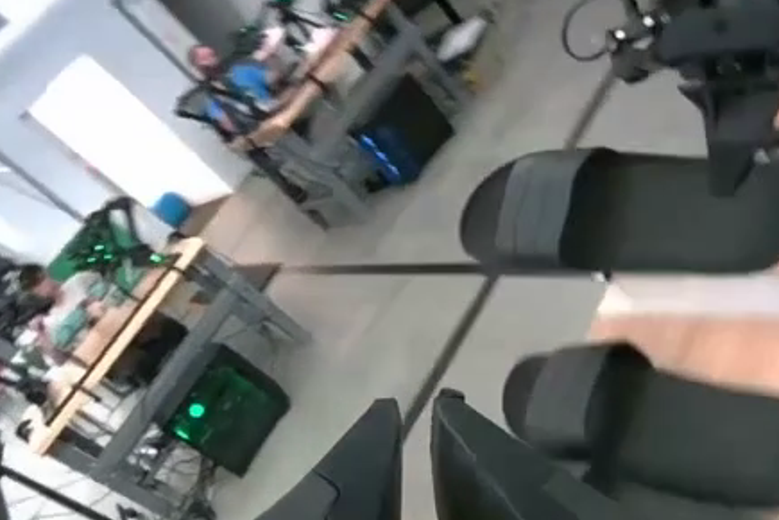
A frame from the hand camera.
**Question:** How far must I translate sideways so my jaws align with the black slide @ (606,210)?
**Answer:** The side offset from the fingertips to the black slide @ (606,210) works out to 0.176 meters right.

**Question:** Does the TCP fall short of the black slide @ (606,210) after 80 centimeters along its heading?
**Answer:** no

